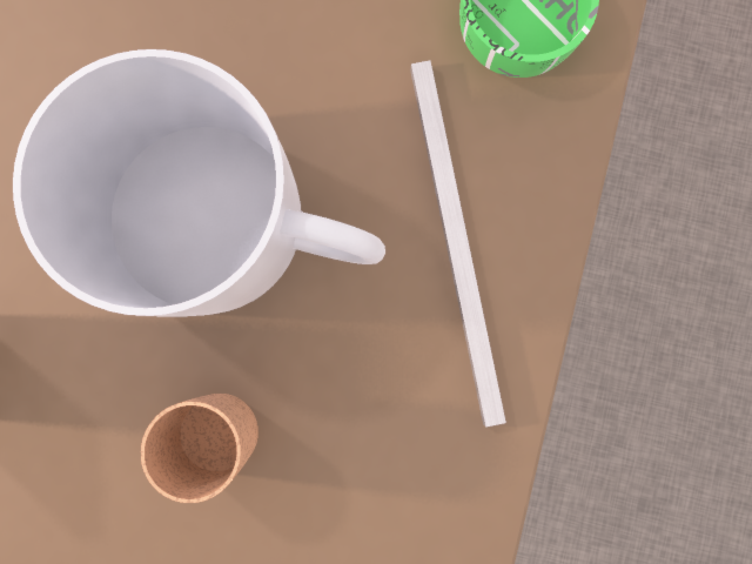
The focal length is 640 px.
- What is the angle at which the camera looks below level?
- Approx. 86 deg
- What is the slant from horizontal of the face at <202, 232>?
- Approx. 0 deg
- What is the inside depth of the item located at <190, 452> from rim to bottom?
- Approx. 42 mm
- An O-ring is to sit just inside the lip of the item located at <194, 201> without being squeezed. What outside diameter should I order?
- Approx. 89 mm
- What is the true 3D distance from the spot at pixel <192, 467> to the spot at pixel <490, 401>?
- Approx. 136 mm
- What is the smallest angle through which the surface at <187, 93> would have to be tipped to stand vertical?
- Approx. 1 deg
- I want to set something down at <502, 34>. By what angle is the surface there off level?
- Approx. 0 deg
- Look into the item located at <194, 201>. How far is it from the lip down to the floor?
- Approx. 73 mm
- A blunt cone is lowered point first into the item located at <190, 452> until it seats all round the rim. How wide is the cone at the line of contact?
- Approx. 36 mm
